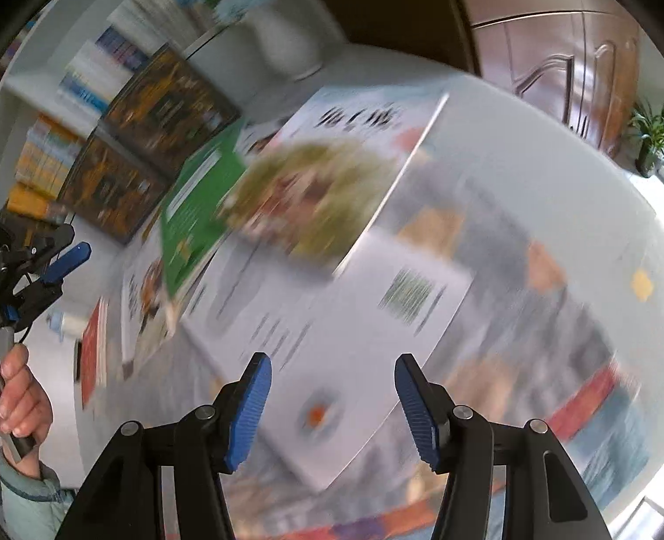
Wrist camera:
- The spot at 132,154 is how far from the camera in millimetres? No need to be exact.
= 386
- The spot at 281,267 is how far from the camera in millimetres? No need to be exact.
= 206
- The spot at 472,277 is how far from the camera in millimetres? No need to be exact.
= 143
- The spot at 323,57 is how far from the camera in millimetres? No need to be exact.
= 345
